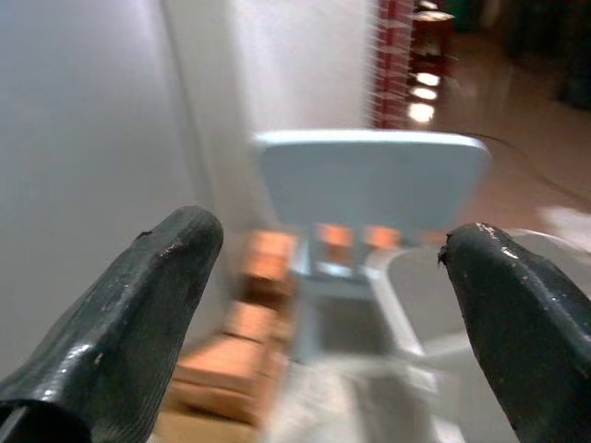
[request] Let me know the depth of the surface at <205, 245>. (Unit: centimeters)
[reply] 9.1
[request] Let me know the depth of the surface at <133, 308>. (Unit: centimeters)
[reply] 6.2
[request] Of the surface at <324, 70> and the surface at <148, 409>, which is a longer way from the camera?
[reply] surface at <324, 70>
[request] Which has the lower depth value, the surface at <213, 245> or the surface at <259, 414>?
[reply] surface at <213, 245>
